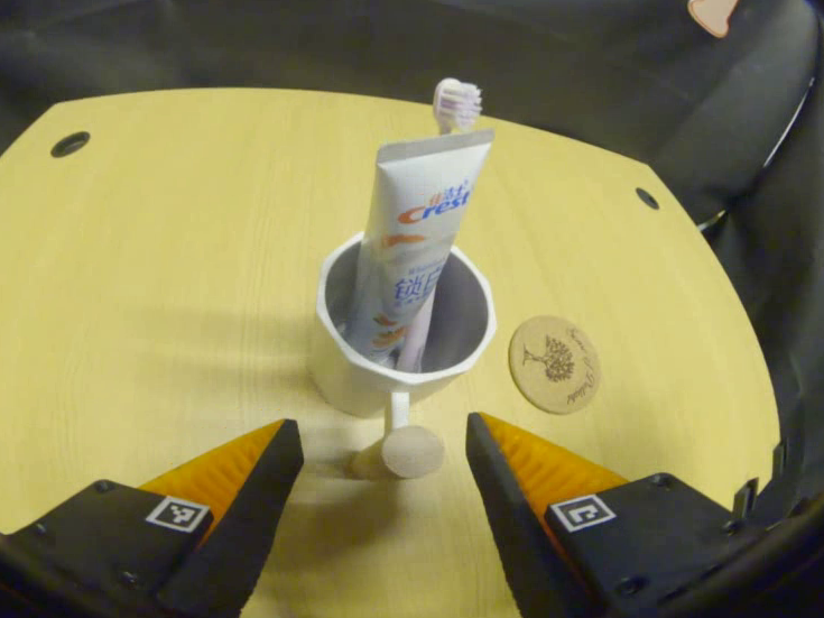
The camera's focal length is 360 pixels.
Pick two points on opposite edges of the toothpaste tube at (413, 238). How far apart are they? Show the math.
Physical size ≈ 3.5 cm
Opposite edges: (367, 221), (448, 252)
Apparent size = √((448 - 367)² + (252 - 221)²) = 87 px
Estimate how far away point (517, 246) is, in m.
0.367
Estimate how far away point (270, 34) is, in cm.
39.3
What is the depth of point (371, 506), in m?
0.189
